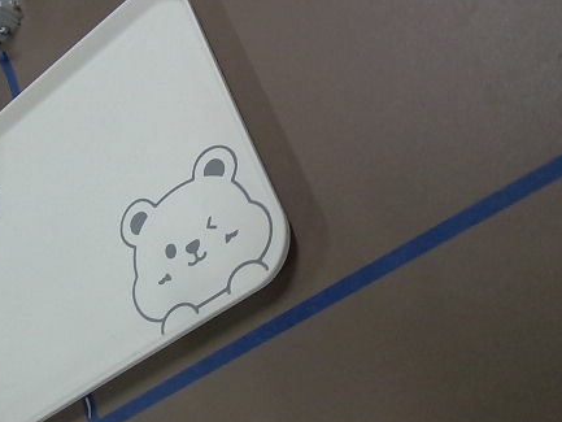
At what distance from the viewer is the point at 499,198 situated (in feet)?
1.003

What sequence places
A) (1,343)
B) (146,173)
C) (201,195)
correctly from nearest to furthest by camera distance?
(201,195), (146,173), (1,343)

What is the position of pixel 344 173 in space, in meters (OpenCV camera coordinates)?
(0.037, -0.022, 0.352)

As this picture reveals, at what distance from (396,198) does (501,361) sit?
0.330ft

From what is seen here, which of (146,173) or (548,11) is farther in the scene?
(146,173)

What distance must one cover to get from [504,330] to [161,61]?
0.304m

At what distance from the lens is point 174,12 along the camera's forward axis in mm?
454

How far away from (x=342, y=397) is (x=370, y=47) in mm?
204

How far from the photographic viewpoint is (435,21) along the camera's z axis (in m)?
0.347

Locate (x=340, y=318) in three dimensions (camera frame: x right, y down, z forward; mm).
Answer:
(33, 60, 331)

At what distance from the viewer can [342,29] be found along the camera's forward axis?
14.85 inches

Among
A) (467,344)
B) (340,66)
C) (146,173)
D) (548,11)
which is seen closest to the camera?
(467,344)

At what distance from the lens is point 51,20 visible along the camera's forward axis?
0.528 metres

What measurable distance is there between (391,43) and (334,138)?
0.065 metres

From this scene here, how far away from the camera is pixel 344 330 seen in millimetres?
328

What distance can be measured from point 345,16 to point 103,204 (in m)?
0.217

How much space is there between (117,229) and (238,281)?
11.4 centimetres

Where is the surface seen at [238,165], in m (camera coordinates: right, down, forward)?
(-0.028, -0.029, 0.389)

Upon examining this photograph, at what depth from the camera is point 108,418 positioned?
15.43 inches

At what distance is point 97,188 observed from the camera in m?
0.449

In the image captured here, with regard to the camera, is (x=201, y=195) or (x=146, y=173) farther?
(x=146, y=173)

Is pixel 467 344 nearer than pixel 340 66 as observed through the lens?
Yes

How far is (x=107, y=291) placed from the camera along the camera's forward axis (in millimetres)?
418
